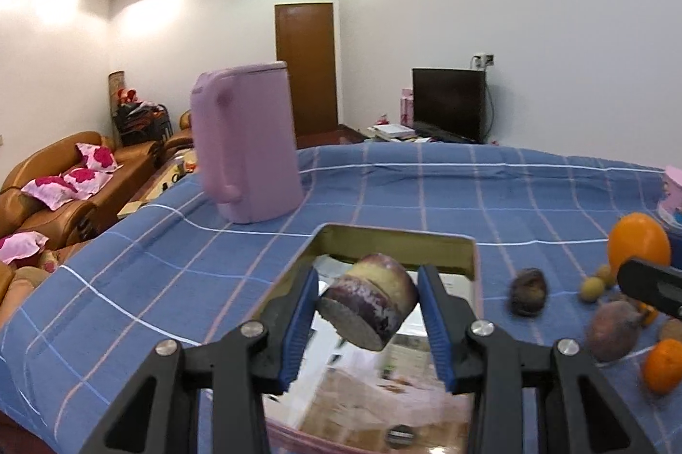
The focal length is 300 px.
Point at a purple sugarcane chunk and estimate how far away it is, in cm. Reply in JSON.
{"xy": [367, 305], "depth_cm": 9.8}
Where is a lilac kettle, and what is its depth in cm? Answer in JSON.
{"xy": [246, 152], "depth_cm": 35.7}
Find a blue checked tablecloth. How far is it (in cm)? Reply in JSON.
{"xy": [424, 187], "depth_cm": 45.1}
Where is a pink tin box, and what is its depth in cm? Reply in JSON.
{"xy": [398, 244], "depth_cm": 27.8}
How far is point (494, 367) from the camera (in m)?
0.06
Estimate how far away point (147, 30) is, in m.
2.80
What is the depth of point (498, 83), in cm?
154.6
